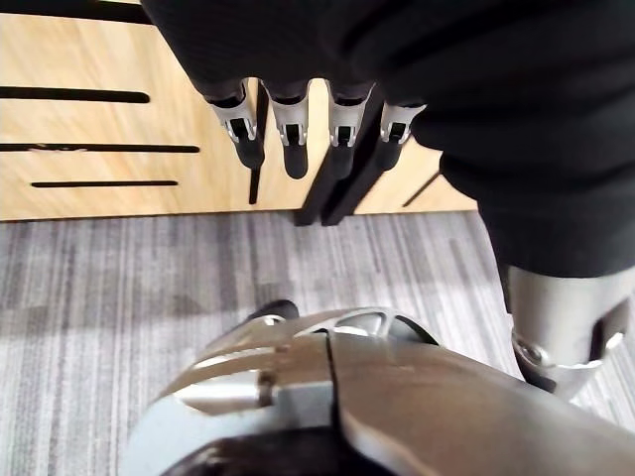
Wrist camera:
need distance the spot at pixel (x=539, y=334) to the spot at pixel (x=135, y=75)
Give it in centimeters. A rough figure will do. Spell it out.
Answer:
forty-one centimetres
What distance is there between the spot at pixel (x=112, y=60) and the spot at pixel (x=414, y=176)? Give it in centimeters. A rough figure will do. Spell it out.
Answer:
fifty centimetres
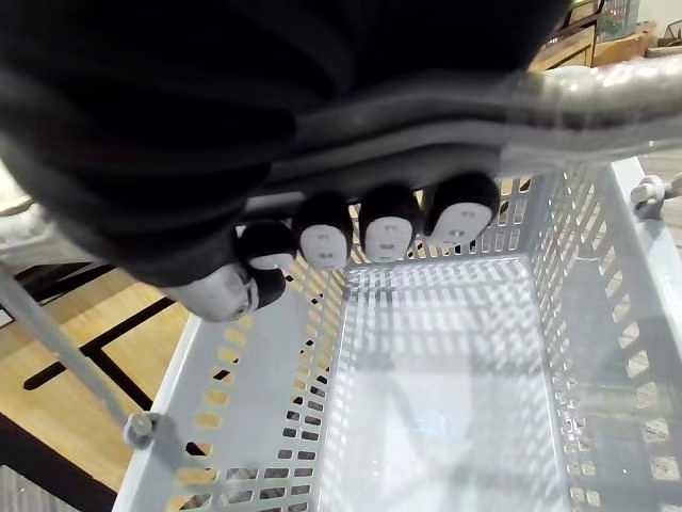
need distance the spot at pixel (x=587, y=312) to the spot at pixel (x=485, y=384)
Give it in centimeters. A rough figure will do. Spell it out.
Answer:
sixteen centimetres
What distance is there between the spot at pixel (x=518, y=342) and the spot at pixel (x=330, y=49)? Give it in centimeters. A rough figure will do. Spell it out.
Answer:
thirty-four centimetres
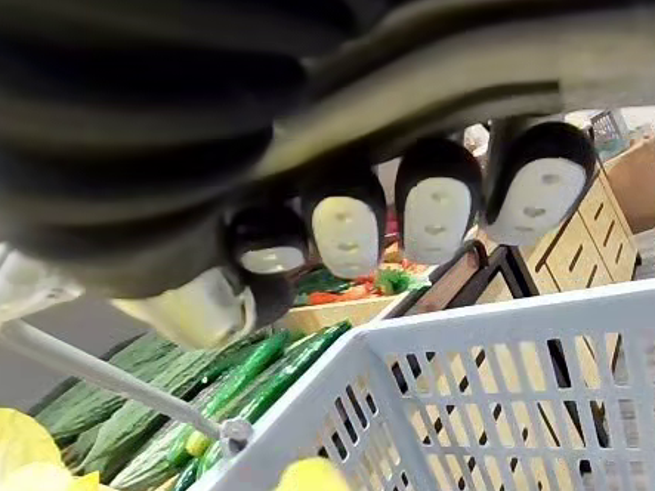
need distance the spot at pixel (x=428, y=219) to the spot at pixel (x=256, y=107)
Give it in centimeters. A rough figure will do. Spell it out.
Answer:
four centimetres
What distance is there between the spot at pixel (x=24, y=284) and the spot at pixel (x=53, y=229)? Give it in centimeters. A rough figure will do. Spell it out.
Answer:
four centimetres
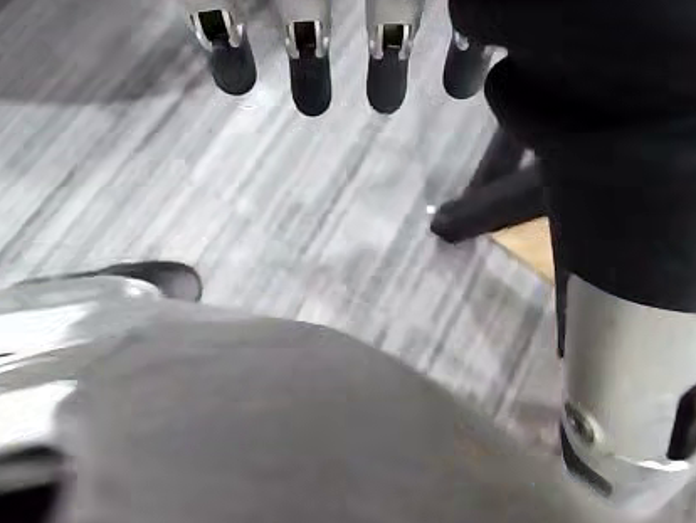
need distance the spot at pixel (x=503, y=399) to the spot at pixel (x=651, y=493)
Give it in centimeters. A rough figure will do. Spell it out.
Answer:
sixty-three centimetres
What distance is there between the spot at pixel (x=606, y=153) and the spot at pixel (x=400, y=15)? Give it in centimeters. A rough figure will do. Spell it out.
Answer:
nine centimetres
